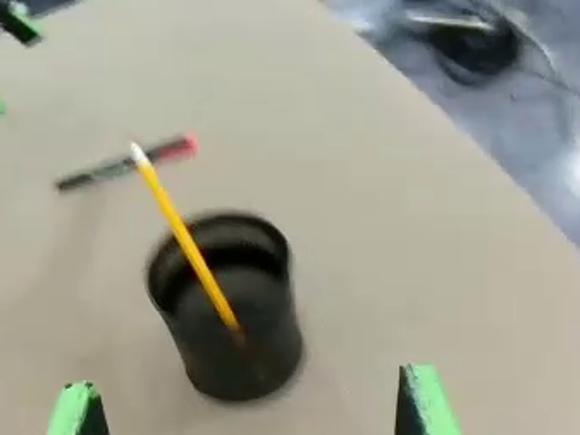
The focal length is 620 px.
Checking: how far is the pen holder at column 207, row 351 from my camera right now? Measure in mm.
approximately 333mm

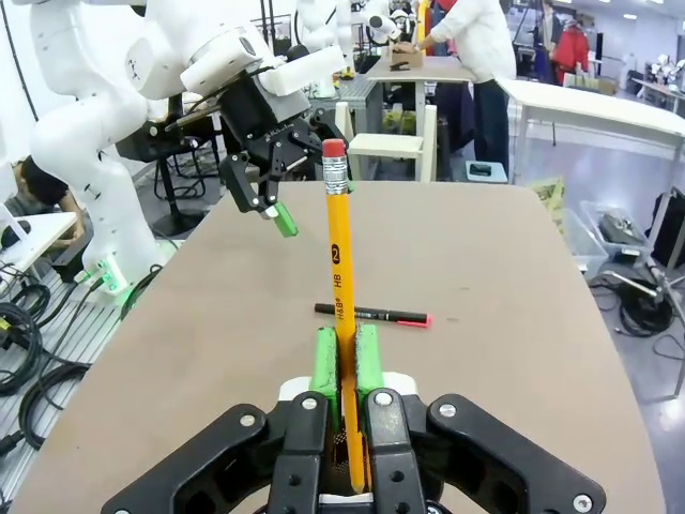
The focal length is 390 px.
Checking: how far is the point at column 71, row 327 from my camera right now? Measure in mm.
approximately 638mm

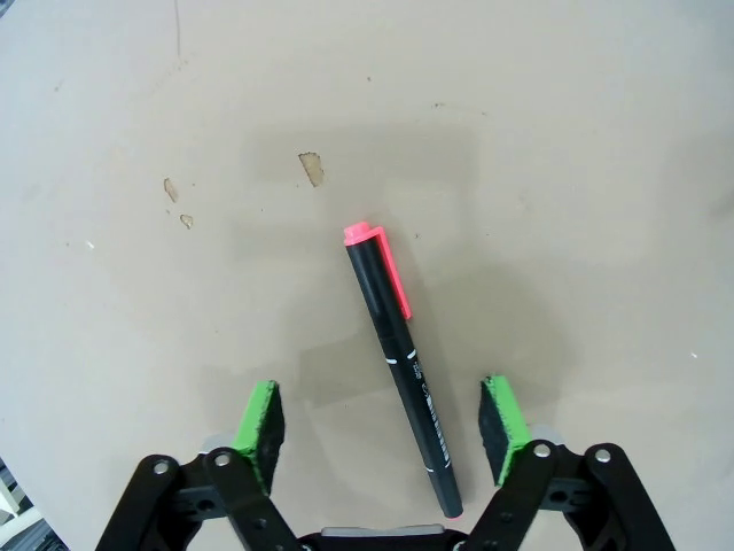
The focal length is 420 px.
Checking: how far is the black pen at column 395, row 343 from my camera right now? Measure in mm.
approximately 140mm

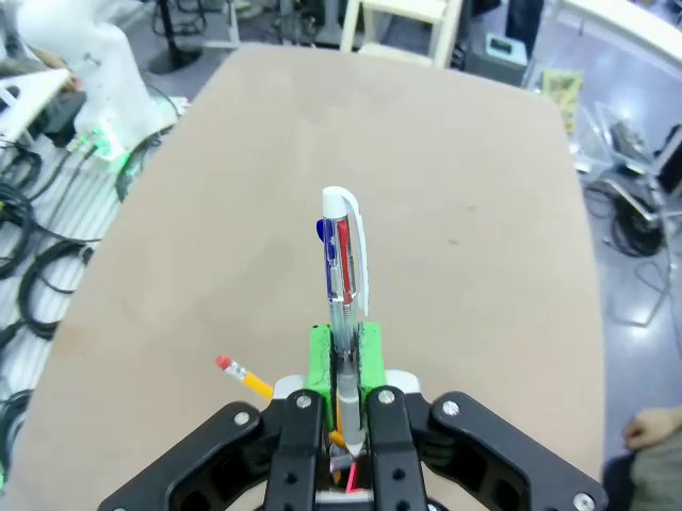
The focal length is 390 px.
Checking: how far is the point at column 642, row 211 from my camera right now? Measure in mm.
approximately 1410mm

